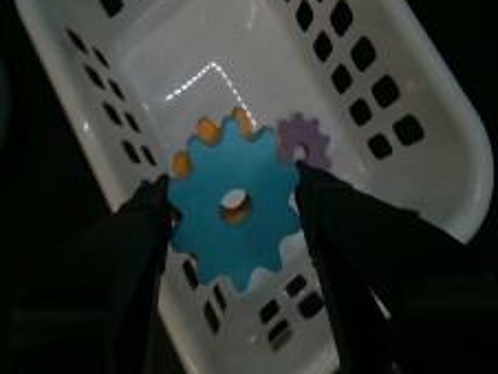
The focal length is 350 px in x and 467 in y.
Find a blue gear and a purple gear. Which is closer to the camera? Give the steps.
Blue gear: pixel (234, 249), depth ≈ 12.7 cm
Purple gear: pixel (296, 135), depth ≈ 30.4 cm
Comparison: 12.7 < 30.4
Closer: blue gear
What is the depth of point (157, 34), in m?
0.331
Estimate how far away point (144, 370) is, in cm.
10.3
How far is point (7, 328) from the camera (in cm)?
30.0
